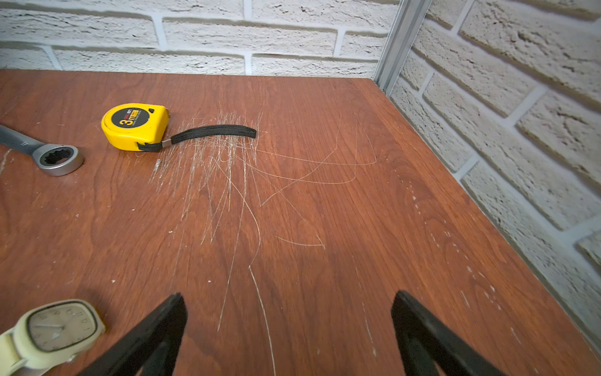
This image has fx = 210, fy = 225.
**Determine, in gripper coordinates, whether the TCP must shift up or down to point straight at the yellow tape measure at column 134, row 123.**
It's up in the gripper's frame.

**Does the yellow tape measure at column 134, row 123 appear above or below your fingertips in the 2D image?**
The yellow tape measure at column 134, row 123 appears above the fingertips in the 2D image.

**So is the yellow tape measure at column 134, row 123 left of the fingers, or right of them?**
Looks like left.

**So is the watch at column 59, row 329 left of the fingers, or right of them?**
Looks like left.

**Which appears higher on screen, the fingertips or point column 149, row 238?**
Point column 149, row 238 is higher in the picture.

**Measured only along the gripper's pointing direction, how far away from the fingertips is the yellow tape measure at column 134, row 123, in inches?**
That'd be 6.0 inches.

